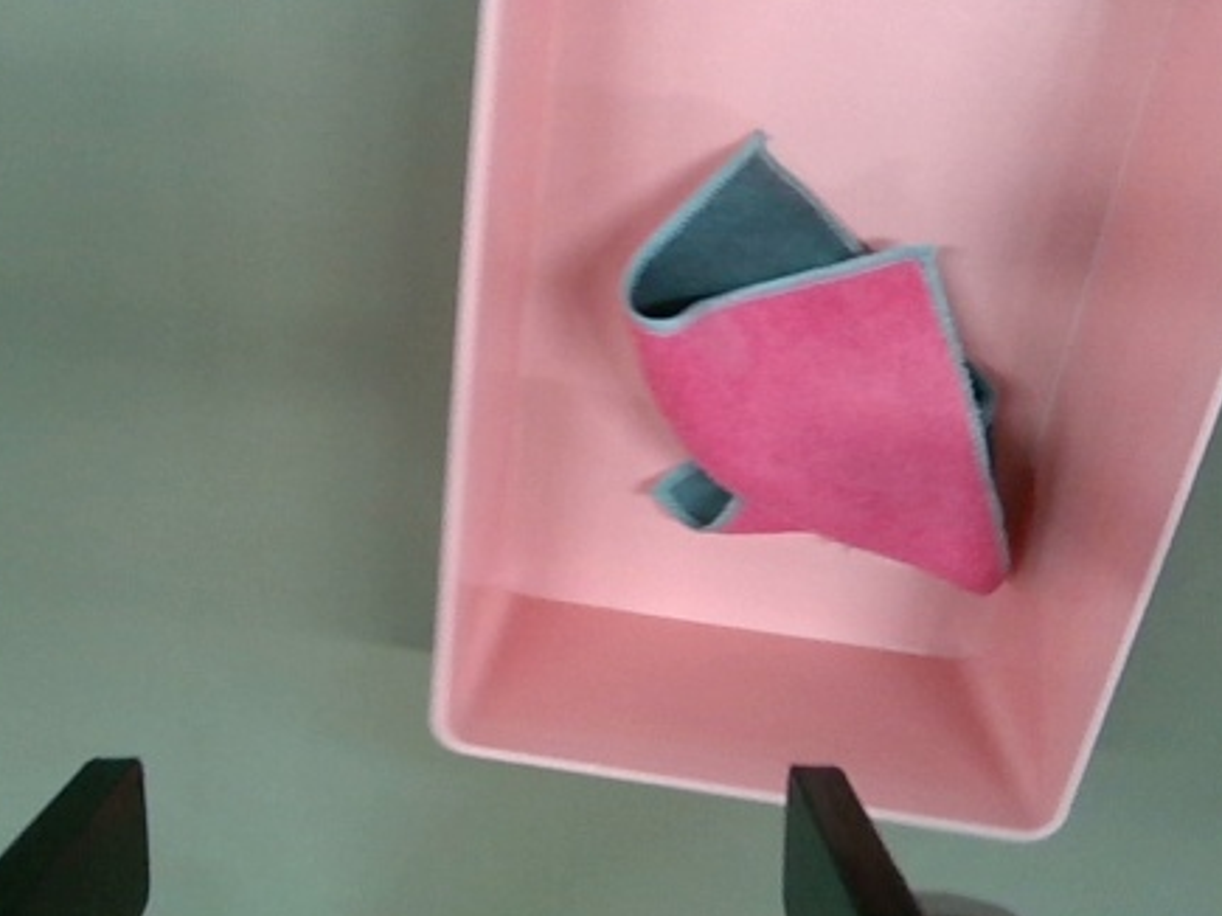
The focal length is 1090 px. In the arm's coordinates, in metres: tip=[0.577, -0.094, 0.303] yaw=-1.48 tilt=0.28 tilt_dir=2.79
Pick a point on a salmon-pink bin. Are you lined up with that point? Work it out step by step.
Salmon-pink bin: pixel (1068, 94)
Going straight down, the gripper lands at: (605, 270)
Gap right in the picture ≈ 0.173 m
Gap up in the picture ≈ 0.074 m
Picture right, in the arm's axes = (cos(yaw), sin(yaw)) = (cos(-1.48), sin(-1.48)) = (0.091, -0.996)
Picture up, in the arm's axes = (-sin(yaw), cos(yaw)) = (0.996, 0.091)
Move = gap right × picture right + gap up × picture up = 0.173 × (0.091, -0.996) + 0.074 × (0.996, 0.091) = (0.089, -0.166) m
Target = tip + move = (0.577, -0.094) + (0.089, -0.166) = (0.666, -0.260) m
Length of the move = √(0.089² + (-0.166)²) = 0.188 m
Lined up (within 0.02 m)? 0.188 ≥ 0.02, so no
